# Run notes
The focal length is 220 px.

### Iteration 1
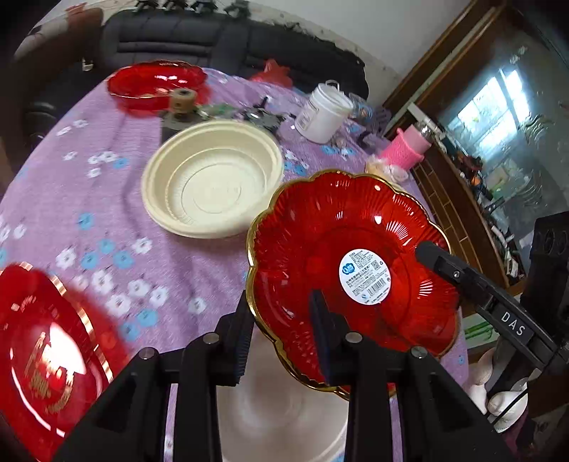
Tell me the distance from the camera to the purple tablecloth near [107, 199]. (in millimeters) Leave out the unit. 189
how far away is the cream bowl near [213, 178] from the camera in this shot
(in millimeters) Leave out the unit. 243

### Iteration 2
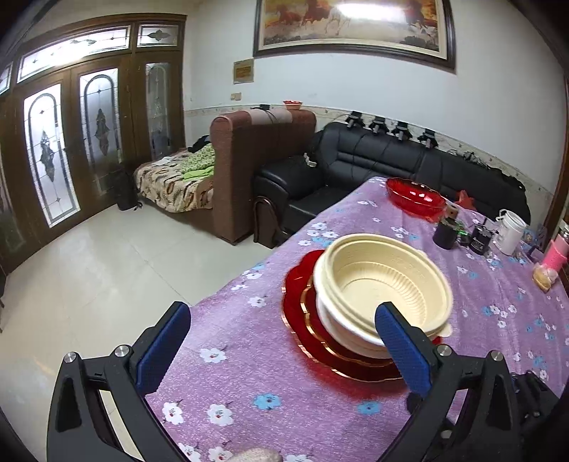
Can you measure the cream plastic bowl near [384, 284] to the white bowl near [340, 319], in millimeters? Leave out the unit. 116
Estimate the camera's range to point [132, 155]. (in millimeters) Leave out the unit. 2152
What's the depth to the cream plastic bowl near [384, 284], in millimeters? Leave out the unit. 241
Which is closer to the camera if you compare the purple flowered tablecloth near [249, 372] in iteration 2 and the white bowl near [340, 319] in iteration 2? white bowl
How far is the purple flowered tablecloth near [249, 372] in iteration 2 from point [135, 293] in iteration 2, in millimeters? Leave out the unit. 1350
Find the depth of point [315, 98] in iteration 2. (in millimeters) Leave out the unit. 1638
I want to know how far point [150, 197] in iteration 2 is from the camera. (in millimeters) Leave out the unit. 1909
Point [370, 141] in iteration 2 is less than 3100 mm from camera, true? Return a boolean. True
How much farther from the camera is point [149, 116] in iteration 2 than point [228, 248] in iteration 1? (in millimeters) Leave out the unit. 1891
